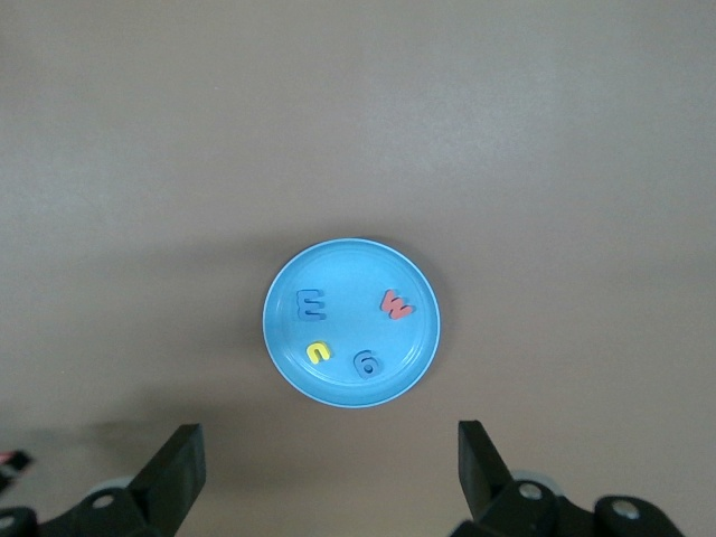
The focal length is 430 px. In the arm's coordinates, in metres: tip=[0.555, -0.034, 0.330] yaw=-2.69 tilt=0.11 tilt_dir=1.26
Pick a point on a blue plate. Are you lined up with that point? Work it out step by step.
Blue plate: at (351, 313)
Going straight down, the gripper lands at: (369, 266)
Offset right in the image ≈ -0.021 m
Offset up in the image ≈ -0.055 m
Image right, in the arm's axes = (cos(yaw), sin(yaw)) = (cos(-2.69), sin(-2.69)) = (-0.900, -0.436)
Image up, in the arm's axes = (-sin(yaw), cos(yaw)) = (0.436, -0.900)
Move = offset right × image right + offset up × image up = -0.021 × (-0.900, -0.436) + (-0.055) × (0.436, -0.900) = (-0.005, 0.059) m
Goal = tip + move = (0.555, -0.034) + (-0.005, 0.059) = (0.550, 0.025) m
Distance to move = √((-0.005)² + 0.059²) = 0.059 m
Lined up (within 0.02 m)? 0.059 ≥ 0.02, so no
